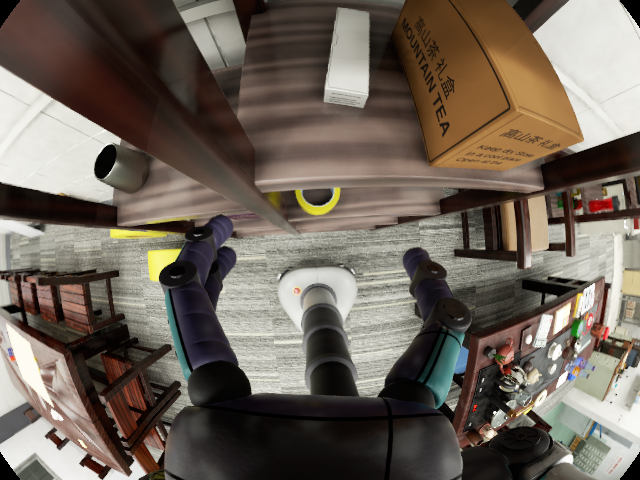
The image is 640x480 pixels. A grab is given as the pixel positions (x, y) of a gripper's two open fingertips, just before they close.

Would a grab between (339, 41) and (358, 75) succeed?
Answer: No

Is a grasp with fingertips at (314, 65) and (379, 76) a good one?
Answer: Yes

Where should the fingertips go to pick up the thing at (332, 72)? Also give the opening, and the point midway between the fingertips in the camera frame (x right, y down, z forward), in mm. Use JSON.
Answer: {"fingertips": [[322, 50], [374, 58]], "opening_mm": 66, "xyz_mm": [36, -231, 220]}

